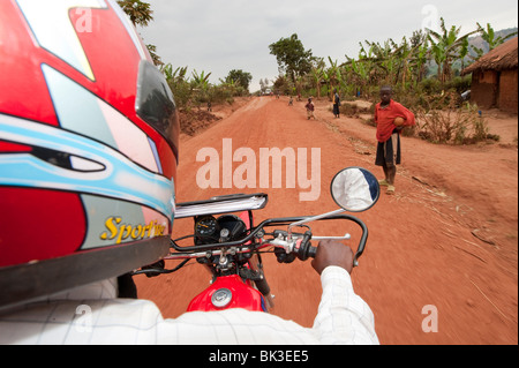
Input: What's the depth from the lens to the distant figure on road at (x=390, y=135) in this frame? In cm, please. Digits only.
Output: 471.4
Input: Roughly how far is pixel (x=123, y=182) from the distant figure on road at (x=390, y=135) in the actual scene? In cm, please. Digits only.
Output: 414.7
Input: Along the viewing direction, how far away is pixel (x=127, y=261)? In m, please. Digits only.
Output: 1.265
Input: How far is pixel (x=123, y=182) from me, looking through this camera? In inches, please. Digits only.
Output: 50.7
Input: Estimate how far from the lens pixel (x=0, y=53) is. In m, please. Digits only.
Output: 1.102
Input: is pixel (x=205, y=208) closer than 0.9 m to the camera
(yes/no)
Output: No
